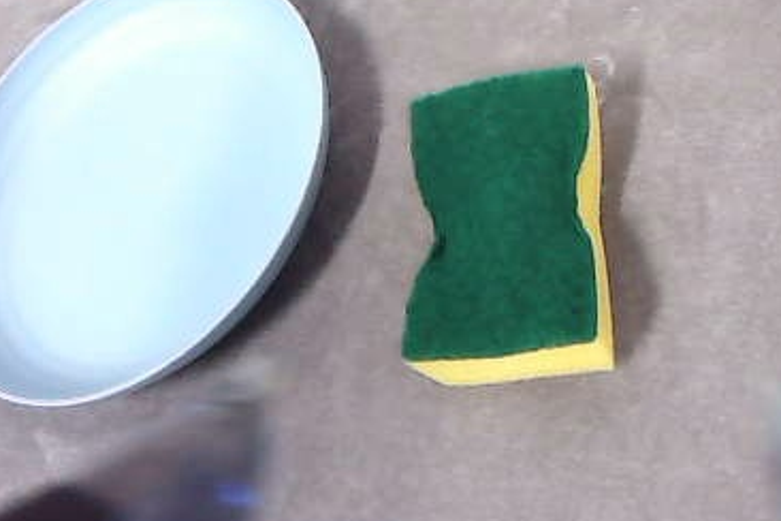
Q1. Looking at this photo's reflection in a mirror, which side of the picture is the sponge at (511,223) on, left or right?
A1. left

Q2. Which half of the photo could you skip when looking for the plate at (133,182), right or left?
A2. right

